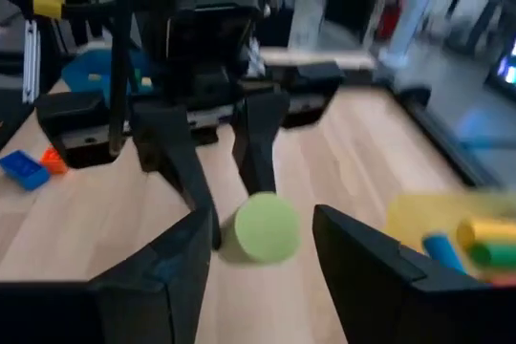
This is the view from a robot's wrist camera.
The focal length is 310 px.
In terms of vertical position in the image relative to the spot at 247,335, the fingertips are further up.
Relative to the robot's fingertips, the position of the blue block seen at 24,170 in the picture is higher.
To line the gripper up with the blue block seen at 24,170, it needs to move 0.286 m left.
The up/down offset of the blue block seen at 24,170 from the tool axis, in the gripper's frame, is 0.084 m down.
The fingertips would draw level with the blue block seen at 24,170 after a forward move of 0.287 m.
